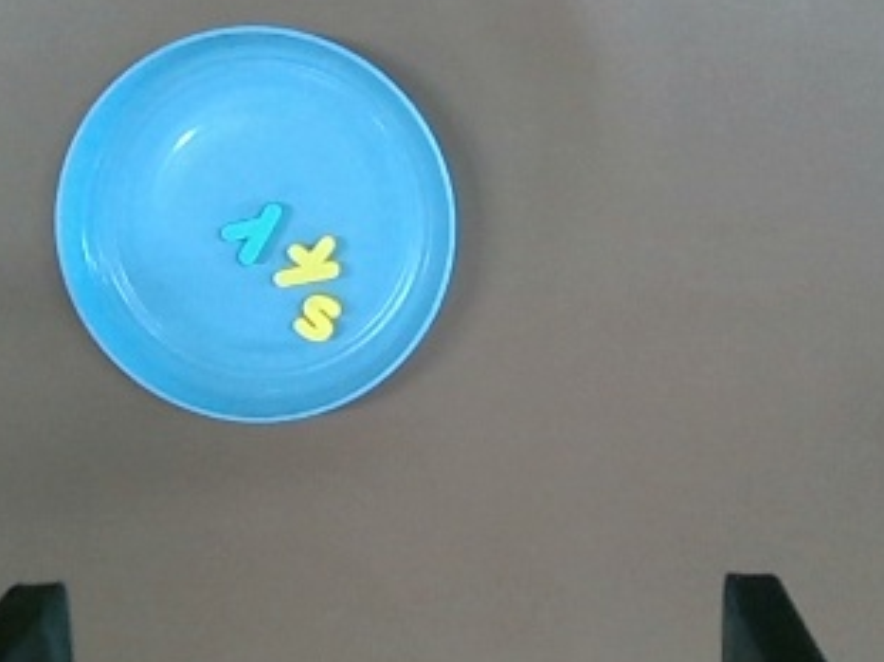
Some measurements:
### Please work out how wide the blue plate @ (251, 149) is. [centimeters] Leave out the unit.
19.5

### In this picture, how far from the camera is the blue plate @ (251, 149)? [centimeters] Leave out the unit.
55.9

